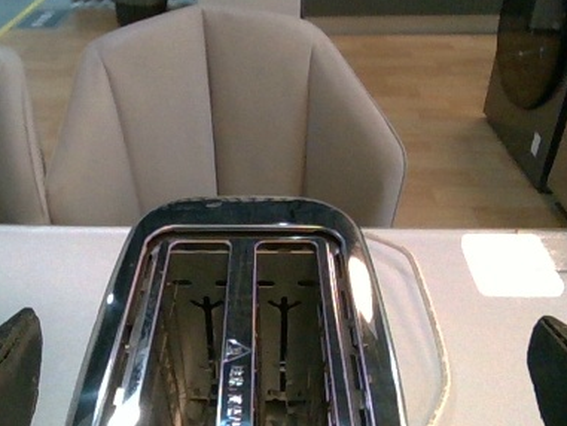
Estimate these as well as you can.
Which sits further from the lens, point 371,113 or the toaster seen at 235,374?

Point 371,113, I'd say.

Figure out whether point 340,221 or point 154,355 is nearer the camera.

That's point 154,355.

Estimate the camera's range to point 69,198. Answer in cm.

The depth is 76.2 cm.

